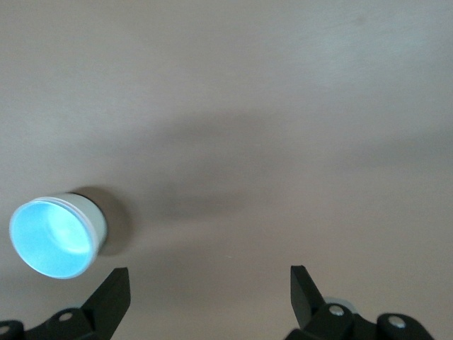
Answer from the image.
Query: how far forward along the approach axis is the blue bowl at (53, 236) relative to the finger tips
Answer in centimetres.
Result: 23.0 centimetres
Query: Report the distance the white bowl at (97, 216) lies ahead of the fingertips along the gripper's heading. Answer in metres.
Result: 0.228 metres
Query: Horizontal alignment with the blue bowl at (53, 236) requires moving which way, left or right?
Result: left
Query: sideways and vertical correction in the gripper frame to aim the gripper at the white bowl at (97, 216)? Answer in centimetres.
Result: 17.5 centimetres left, then 3.2 centimetres down
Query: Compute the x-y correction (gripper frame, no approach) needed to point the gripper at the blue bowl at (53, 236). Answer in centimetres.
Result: 24.3 centimetres left, then 6.2 centimetres down
